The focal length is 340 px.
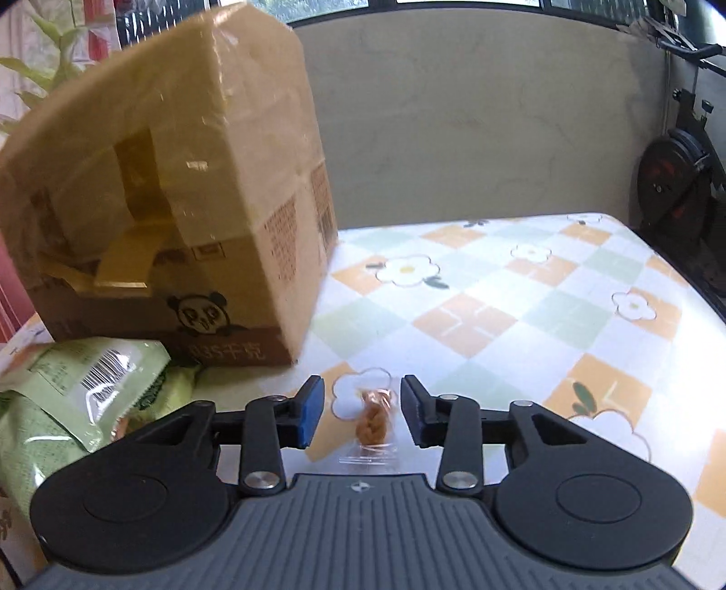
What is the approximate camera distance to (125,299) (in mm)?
195

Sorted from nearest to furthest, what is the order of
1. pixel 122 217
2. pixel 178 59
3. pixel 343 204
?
pixel 178 59 < pixel 122 217 < pixel 343 204

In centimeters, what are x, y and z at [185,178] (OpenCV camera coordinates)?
(-8.9, -6.2, 14.6)

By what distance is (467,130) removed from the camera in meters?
1.174

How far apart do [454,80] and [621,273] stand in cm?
116.6

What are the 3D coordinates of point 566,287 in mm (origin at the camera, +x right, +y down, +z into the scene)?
(167, -11, 241)

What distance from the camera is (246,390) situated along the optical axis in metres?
0.206

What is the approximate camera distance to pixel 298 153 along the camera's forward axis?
0.236 m

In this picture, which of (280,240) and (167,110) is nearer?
(167,110)

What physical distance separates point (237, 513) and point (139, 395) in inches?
6.39

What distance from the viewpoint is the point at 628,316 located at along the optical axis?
0.648 feet

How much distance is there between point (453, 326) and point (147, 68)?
0.242 meters

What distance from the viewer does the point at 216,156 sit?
141mm

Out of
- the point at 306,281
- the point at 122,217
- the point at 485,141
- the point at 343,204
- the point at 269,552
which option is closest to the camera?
the point at 269,552

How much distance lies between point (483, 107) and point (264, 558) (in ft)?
4.670

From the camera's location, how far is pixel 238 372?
0.221 meters

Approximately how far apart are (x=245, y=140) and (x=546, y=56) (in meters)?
1.424

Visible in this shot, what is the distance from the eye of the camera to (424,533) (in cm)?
4.3

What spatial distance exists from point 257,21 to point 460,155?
126.2 centimetres

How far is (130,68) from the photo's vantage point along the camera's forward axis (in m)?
0.109

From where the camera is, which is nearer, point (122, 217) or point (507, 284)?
point (122, 217)

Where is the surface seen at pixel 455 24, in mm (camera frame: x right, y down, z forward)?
(353, -1049, 926)

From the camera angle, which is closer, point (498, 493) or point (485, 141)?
point (498, 493)
